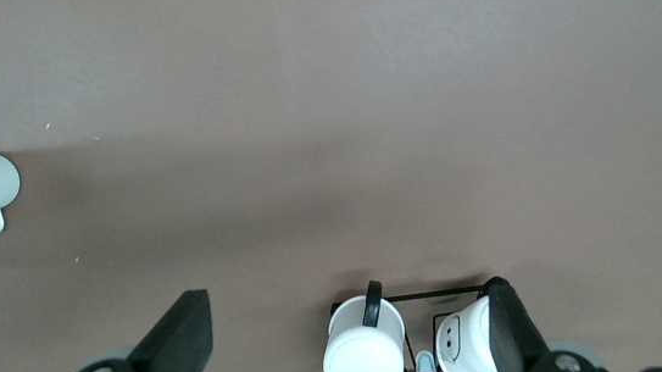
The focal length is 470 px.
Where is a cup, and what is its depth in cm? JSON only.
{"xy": [363, 353], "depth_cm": 50.0}
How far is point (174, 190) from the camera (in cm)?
62.7
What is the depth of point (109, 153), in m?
0.620
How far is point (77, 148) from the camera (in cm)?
61.9
